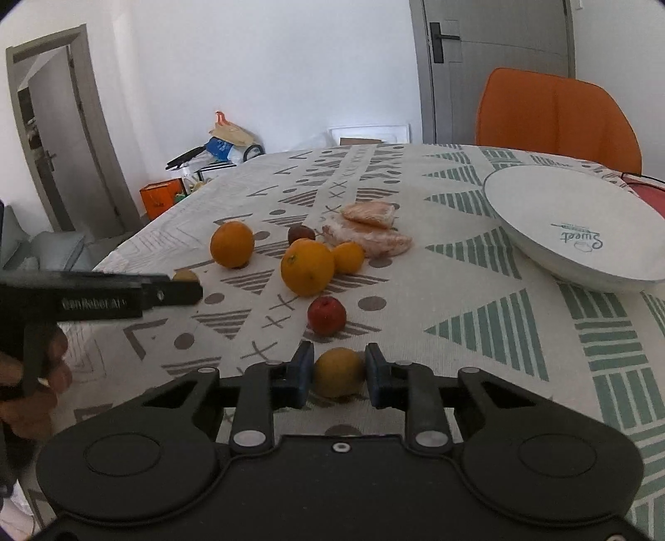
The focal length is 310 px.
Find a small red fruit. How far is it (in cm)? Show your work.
Position in the image: (326, 314)
Opposite edges: (316, 298), (336, 332)
Span in pixels = √((336 − 316)² + (332 − 298)²) = 39 px
Actual span ≈ 2.3 cm
Depth = focal length × actual span ÷ span in pixels = 310 × 2.3 ÷ 39 = 18.3 cm
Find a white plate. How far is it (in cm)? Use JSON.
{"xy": [587, 229], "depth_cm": 22.9}
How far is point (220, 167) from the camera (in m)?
1.776
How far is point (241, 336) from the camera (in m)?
0.198
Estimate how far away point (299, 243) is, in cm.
21.7
